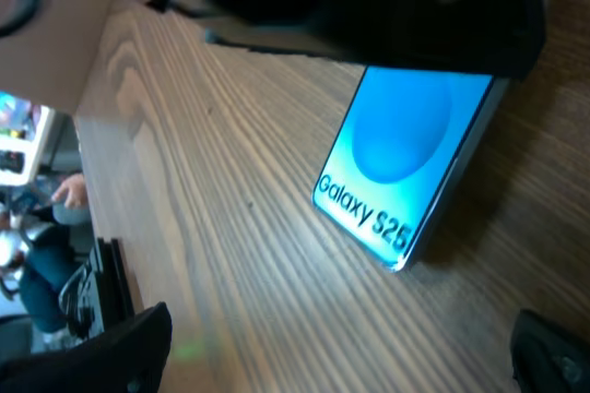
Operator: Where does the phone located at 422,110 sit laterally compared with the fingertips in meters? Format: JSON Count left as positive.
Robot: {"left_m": -0.028}
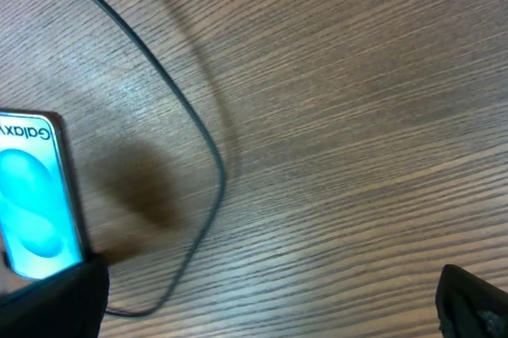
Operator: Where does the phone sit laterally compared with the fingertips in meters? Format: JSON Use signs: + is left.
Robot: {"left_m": 0.182}
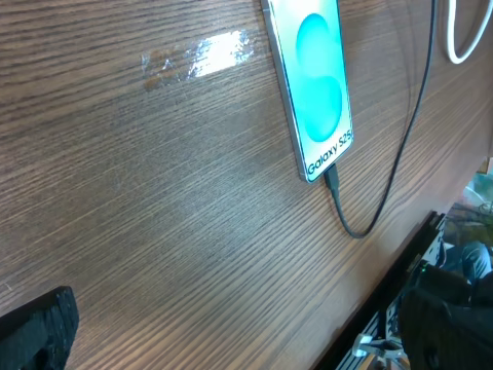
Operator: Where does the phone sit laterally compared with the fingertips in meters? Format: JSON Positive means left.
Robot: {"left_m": -0.040}
